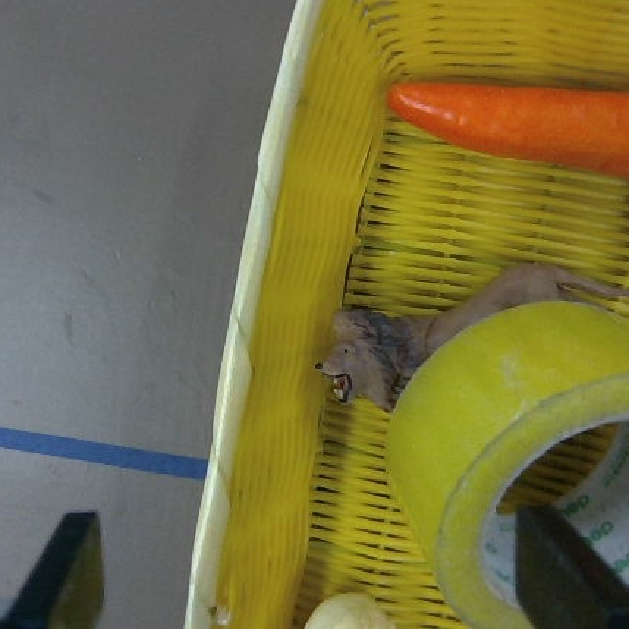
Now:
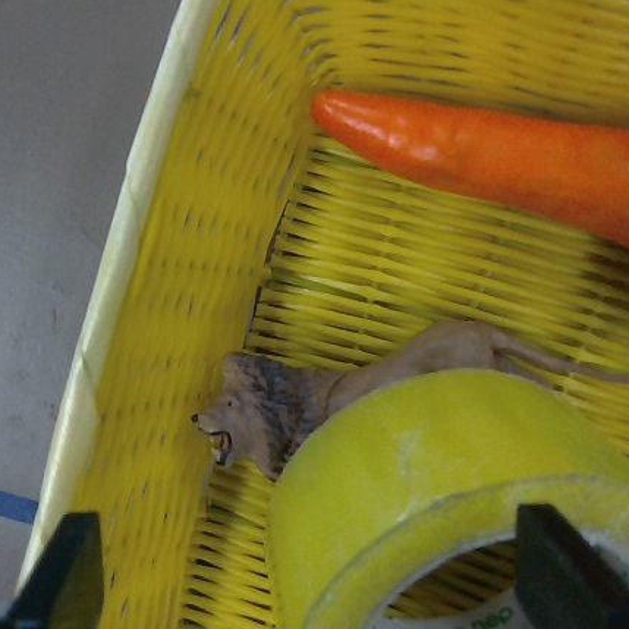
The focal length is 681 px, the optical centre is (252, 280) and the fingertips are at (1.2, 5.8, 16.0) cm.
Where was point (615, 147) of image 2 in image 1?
out of view
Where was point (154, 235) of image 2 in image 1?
[282, 219]
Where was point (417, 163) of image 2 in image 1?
[484, 137]
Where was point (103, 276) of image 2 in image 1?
[247, 256]
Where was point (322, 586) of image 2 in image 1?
[459, 476]
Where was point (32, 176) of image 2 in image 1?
[143, 179]
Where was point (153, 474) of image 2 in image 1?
[285, 417]
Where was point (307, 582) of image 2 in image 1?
[442, 477]
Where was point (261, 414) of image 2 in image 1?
[375, 356]
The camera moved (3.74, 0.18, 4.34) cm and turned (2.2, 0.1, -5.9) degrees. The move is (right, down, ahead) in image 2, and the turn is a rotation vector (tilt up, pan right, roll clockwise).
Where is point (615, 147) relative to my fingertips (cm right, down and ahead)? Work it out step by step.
In image 1: out of view, so can't triangulate
Depth: about 18.4 cm
Right of the camera = (x - centre x) * depth / focal length = (615 - 252) * 18.4 / 681 = 9.8 cm
Down from the camera = (y - centre y) * depth / focal length = (147 - 280) * 18.4 / 681 = -3.6 cm
From the fingertips = (right, down, depth) - fingertips = (9.8, -3.6, 18.4) - (1.2, 5.8, 16.0) = (8.6, -9.4, 2.4) cm
Between the fingers? no
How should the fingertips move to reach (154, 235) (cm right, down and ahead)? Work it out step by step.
In image 1: (282, 219)
Lens distortion: small
Without the rotation = (282, 219) rotated by (-2.2, -0.1, 5.9) degrees = (285, 249)
Shift in x = 285 - 154 = 131 px
Pixels from centre = 285 - 252 = 33 px
Depth = (focal length * move right - pixels from centre * move ahead) / shift = (681 * 3.74 - 33 * 4.34) / 131 = (2546.94 - 143.22) / 131 = 2403.72 / 131 = 18.3 cm
Right of the camera = (x - centre x) * depth / focal length = (154 - 252) * 18.3 / 681 = -2.6 cm
Down from the camera = (y - centre y) * depth / focal length = (235 - 280) * 18.3 / 681 = -1.2 cm
From the fingertips = (right, down, depth) - fingertips = (-2.6, -1.2, 18.3) - (1.2, 5.8, 16.0) = (-3.8, -7.0, 2.3) cm
Between the fingers? no
